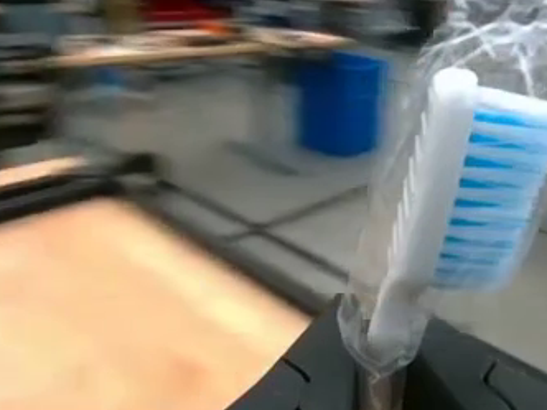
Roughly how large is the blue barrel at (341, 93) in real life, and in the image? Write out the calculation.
Actual size ≈ 63.0 cm
Endpoints: (341, 53), (341, 155)
Apparent size = 155 - 53 = 102 px
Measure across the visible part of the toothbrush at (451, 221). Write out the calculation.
Actual size ≈ 1.9 cm
Endpoints: (399, 206), (523, 242)
Apparent size = sqrt((523 - 399)^2 + (242 - 206)^2) = 129 px
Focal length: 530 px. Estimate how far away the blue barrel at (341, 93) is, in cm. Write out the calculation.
Depth = focal length * actual size / apparent size = 530 * 63.0 / 102 = 327.4 cm
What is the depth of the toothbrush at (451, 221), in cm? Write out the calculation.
Depth = focal length * actual size / apparent size = 530 * 1.9 / 129 = 7.8 cm
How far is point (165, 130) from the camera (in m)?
3.895
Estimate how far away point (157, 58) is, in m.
2.358
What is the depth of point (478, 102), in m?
0.071
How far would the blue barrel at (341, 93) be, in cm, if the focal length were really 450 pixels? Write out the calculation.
Depth = focal length * actual size / apparent size = 450 * 63.0 / 102 = 277.9 cm
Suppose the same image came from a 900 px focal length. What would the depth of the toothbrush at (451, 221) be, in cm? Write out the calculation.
Depth = focal length * actual size / apparent size = 900 * 1.9 / 129 = 13.3 cm
